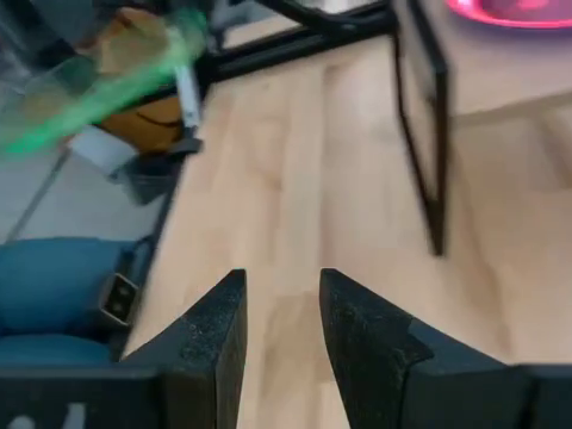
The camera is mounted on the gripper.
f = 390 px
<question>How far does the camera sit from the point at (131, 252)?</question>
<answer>16.9 inches</answer>
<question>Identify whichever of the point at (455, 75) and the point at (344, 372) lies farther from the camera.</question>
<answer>The point at (455, 75)</answer>
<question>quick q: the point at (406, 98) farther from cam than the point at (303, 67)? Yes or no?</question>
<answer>No</answer>
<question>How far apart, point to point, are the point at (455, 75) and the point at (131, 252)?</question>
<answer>14.1 inches</answer>
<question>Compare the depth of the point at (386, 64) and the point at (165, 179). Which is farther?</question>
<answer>The point at (165, 179)</answer>
